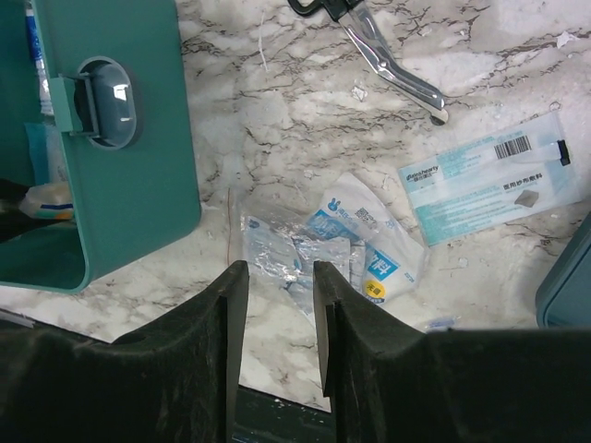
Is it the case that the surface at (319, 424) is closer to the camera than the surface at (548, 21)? no
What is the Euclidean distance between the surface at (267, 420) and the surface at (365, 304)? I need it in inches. Approximately 12.3 in.
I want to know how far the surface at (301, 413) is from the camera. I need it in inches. About 13.3 in.
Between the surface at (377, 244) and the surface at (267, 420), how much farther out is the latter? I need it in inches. Something like 3.7 in.
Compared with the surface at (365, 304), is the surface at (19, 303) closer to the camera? no
